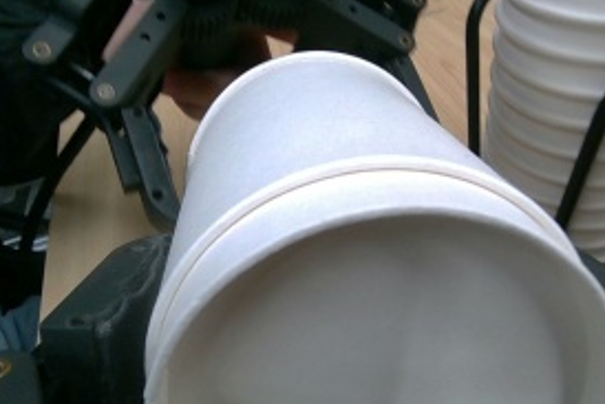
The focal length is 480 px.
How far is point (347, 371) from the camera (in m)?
0.066
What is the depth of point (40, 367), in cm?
6.7
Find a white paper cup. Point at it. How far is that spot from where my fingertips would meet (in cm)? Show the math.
Where the fingertips would meet: at (339, 265), depth ≈ 11.2 cm
White paper cup: at (372, 365), depth ≈ 6.6 cm
Forward = object depth − fingertip depth = 6.6 − 11.2 = -4.6 cm
Right of the fingertips ≈ 0.1 cm
Down from the fingertips ≈ 1.1 cm
Distance = √(forward² + right² + down²) = √((-4.6)² + 0.1² + 1.1²) = 4.7 cm
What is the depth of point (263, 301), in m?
0.062
